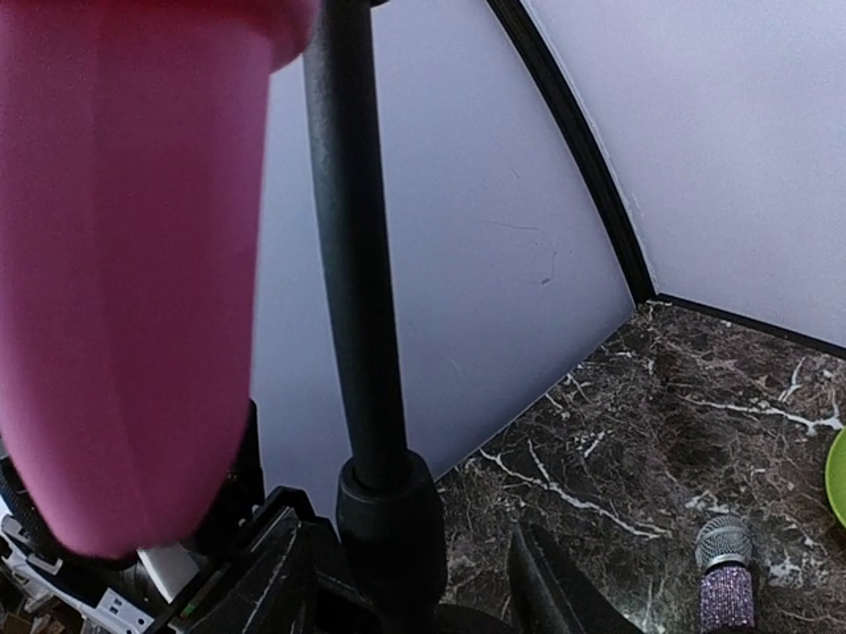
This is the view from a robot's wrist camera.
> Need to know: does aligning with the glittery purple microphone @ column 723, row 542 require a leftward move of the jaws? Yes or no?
No.
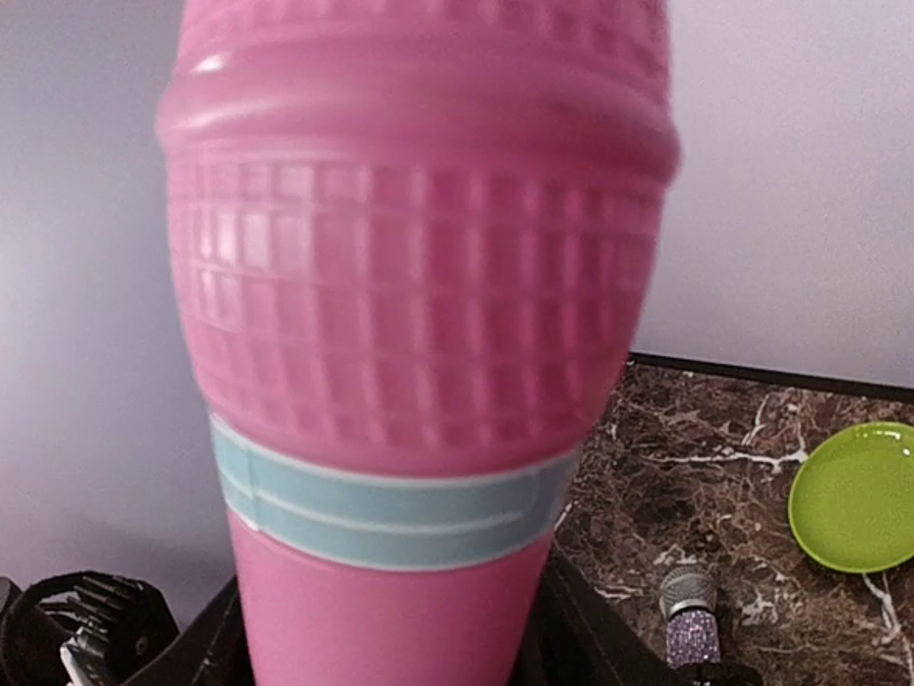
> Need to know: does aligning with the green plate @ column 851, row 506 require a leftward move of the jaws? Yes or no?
No.
